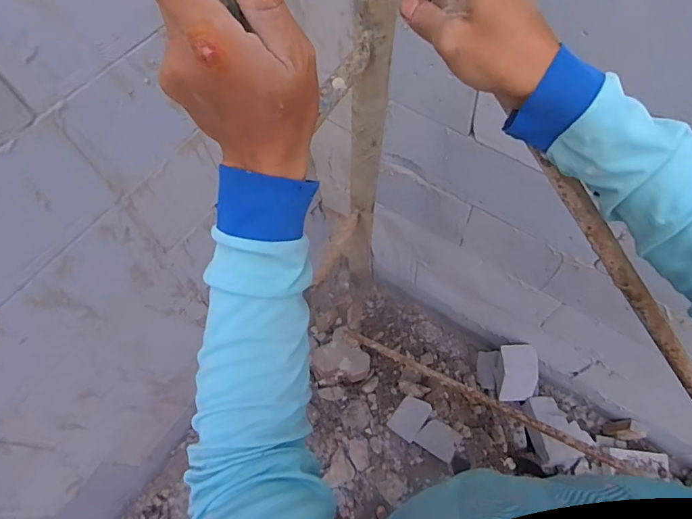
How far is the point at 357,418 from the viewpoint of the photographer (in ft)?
5.158

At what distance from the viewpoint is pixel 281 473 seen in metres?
0.329

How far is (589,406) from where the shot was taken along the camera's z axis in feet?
4.975

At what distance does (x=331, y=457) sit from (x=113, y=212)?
102.9 centimetres

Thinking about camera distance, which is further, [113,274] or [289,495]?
[113,274]

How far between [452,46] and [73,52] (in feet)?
1.963

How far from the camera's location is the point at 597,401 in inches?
58.01

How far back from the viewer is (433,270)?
1.460 metres

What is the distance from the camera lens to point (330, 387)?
163.2cm

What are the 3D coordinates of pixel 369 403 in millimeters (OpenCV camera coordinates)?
(86, 505, 1603)

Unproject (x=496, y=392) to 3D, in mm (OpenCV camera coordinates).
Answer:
(535, 474, 1575)

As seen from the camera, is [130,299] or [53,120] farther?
[130,299]

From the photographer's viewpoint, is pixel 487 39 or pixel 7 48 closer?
pixel 487 39

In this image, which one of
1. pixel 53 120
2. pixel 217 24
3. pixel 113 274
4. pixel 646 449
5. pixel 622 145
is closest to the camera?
pixel 217 24

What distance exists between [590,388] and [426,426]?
0.558m

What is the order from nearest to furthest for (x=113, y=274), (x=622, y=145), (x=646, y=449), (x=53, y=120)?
(x=622, y=145) → (x=53, y=120) → (x=113, y=274) → (x=646, y=449)

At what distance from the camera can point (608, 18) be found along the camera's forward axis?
56.5 centimetres

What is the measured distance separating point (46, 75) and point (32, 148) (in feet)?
0.351

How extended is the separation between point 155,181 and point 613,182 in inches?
31.23

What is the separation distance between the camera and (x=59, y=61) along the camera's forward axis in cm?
66.6

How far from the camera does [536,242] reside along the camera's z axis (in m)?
1.010

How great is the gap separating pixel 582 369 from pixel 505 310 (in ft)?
0.983

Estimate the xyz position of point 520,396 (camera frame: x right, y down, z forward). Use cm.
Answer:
(58.9, 46.0, 148.6)
